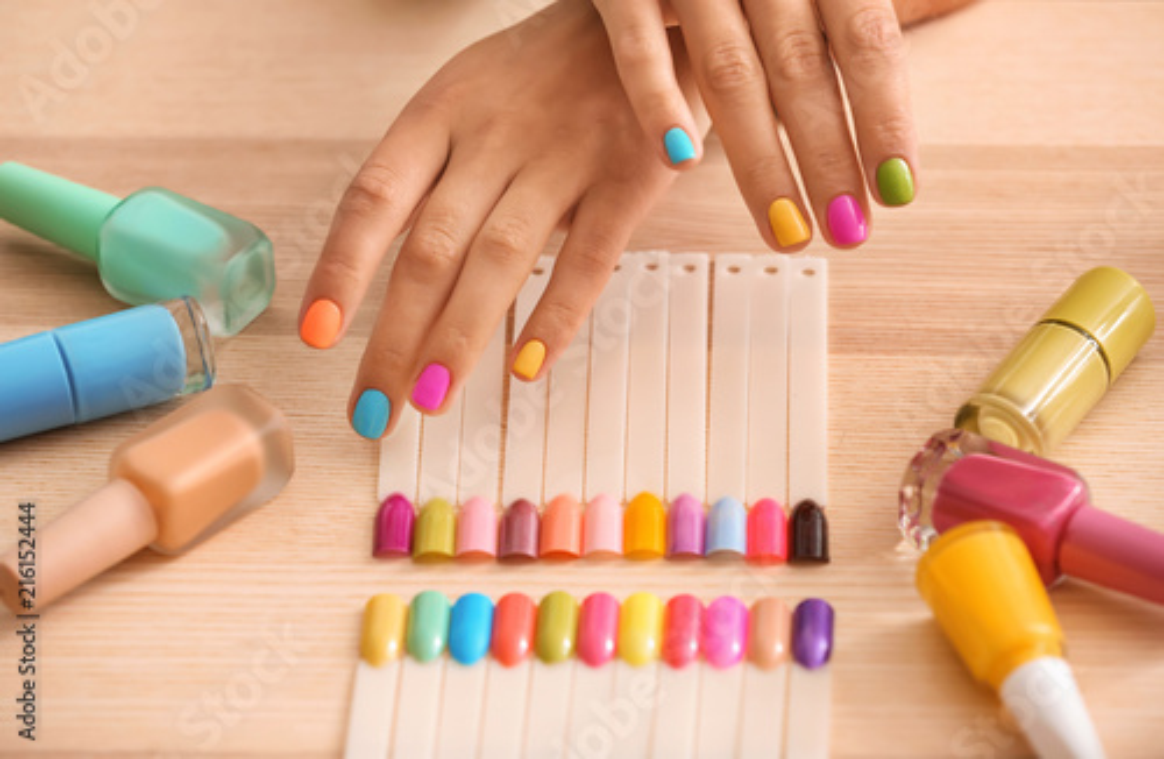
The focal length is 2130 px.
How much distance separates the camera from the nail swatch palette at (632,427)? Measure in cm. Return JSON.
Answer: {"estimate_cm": 64.4}
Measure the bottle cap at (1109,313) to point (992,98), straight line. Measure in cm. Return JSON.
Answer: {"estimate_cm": 12.3}
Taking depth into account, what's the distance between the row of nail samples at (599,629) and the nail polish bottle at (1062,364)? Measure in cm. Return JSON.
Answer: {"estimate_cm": 15.8}
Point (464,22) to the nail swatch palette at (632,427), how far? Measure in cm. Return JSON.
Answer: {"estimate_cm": 20.4}
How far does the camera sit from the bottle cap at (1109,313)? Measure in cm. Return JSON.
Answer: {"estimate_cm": 63.7}
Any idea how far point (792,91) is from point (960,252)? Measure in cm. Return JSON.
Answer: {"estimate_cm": 8.4}
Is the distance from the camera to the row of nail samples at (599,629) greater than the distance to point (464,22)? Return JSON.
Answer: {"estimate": false}
